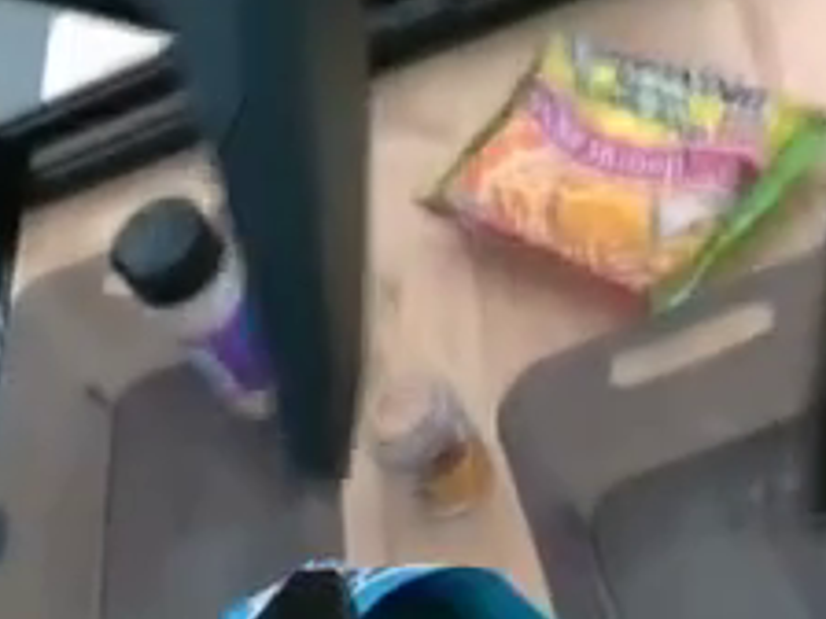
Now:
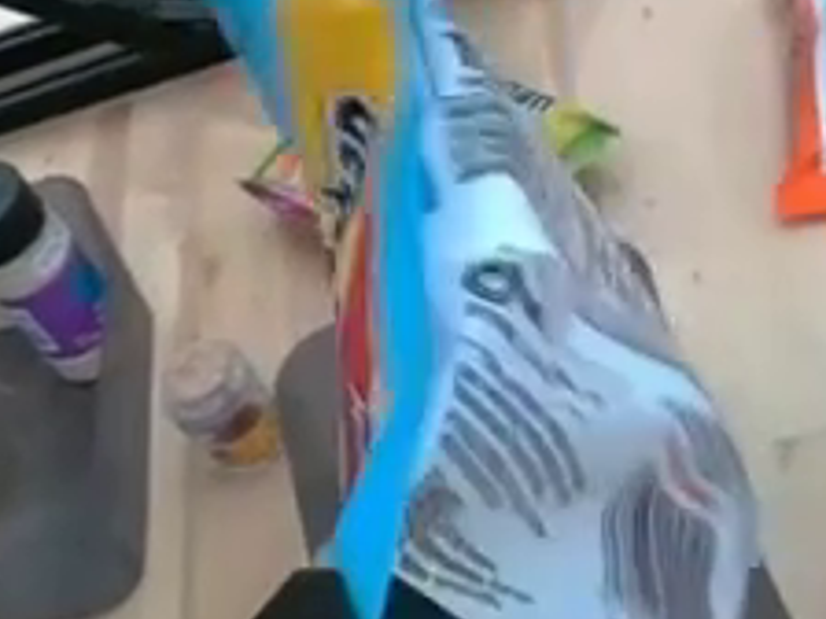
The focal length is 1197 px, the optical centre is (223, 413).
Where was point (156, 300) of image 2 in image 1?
hidden
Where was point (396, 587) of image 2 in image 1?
on the gripper
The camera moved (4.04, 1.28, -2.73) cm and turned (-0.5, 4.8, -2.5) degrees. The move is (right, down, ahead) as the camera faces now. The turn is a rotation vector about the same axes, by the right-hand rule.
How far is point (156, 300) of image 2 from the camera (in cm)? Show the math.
In image 1: hidden, so can't triangulate
Depth by eye ≈ 60.8 cm
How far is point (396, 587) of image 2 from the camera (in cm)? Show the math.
In image 1: it moves with the camera, so can't triangulate
Depth by eye ≈ 9.9 cm
